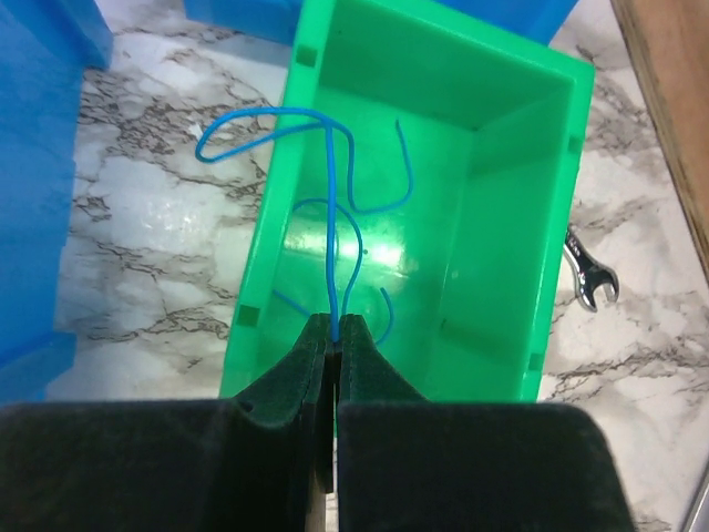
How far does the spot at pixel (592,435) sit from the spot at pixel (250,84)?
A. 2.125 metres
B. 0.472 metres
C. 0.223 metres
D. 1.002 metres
C.
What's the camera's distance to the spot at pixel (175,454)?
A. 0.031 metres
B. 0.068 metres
A.
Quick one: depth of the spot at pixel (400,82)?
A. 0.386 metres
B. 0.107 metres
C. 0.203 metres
C.
